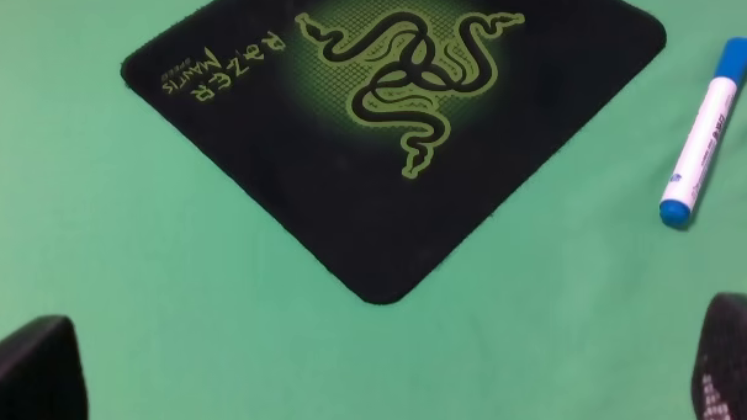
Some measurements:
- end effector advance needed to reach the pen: 302 mm
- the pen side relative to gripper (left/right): right
